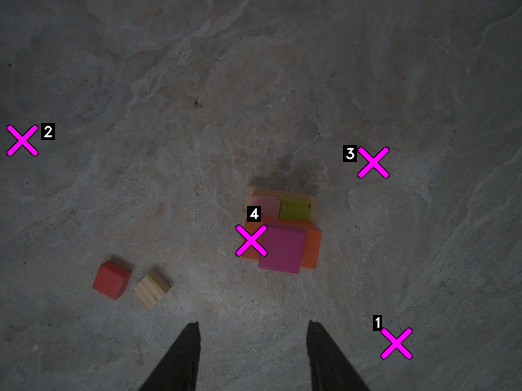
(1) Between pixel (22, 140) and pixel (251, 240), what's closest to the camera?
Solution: Pixel (251, 240)
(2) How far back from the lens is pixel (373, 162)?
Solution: About 0.241 m
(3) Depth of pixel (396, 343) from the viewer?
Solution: About 0.250 m
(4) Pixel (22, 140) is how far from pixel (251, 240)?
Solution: About 0.289 m
